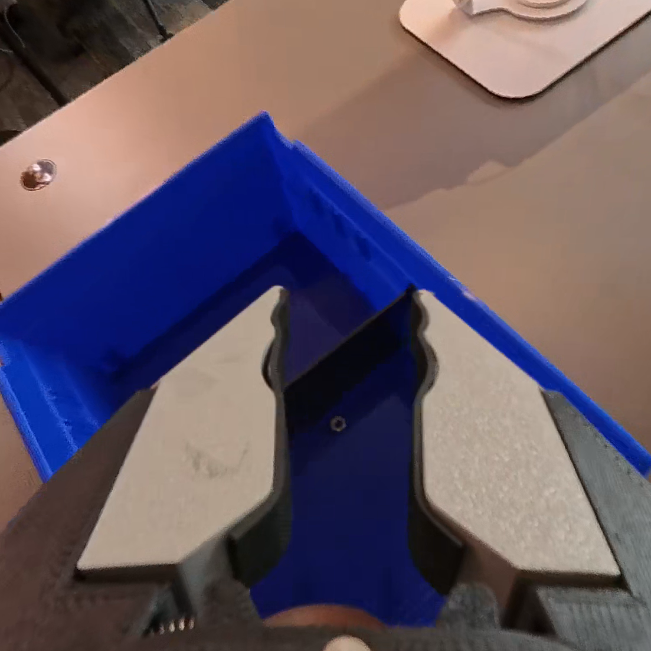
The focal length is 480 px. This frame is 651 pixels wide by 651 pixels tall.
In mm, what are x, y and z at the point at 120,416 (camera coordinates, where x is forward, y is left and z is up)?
(89, 37, -17)

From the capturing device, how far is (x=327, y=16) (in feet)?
1.555

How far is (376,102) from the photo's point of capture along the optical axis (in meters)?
0.420

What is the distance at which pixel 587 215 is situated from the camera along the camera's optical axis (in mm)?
341

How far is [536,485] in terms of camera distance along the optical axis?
7.2 centimetres

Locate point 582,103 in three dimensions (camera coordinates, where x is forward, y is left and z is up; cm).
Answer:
(37.8, -21.0, 18.0)

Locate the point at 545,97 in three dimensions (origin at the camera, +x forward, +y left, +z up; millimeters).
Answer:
(388, -184, 188)

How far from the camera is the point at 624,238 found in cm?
32.8

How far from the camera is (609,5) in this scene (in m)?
0.406

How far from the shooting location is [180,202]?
0.305 meters

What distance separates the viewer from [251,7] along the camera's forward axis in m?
0.499

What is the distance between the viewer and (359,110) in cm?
42.1

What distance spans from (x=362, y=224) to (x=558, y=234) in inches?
6.41

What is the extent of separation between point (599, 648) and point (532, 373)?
17.8cm
